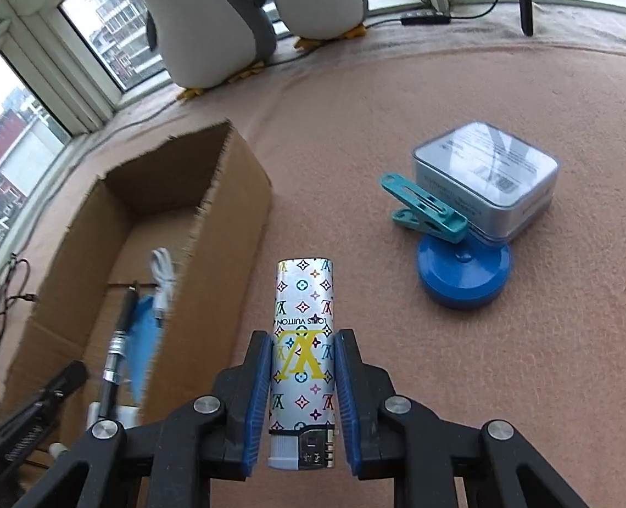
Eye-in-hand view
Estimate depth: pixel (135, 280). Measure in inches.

9.8 inches

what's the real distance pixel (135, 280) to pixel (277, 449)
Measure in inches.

8.1 inches

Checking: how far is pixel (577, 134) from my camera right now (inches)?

7.2 inches

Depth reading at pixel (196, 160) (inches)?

9.4 inches

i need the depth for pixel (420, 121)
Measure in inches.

9.6 inches

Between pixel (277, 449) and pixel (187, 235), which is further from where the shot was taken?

Pixel (187, 235)

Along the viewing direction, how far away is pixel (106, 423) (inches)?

2.5 inches

